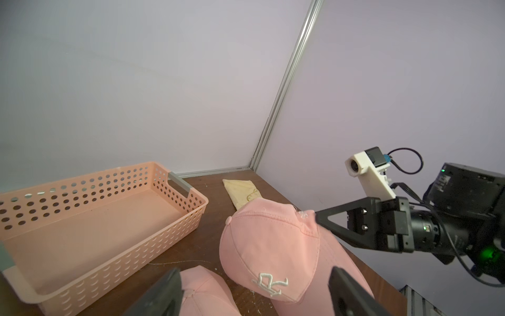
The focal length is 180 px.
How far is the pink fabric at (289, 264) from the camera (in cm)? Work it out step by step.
Physical span ≈ 12.6 cm
Opposite edges: (254, 291), (331, 233)
Apparent span = √((331 - 254)² + (291 - 233)²) = 96 px
Depth = focal length · physical span / apparent span = 180 · 12.6 / 96 = 23.6 cm
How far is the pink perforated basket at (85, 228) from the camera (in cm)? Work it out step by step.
Physical span ≈ 22.2 cm
Opposite edges: (90, 174), (115, 286)
Apparent span = √((115 - 90)² + (286 - 174)²) = 115 px
Depth = focal length · physical span / apparent span = 180 · 22.2 / 115 = 34.7 cm
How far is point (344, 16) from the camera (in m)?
0.59
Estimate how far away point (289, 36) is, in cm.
65.2
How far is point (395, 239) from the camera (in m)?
0.22
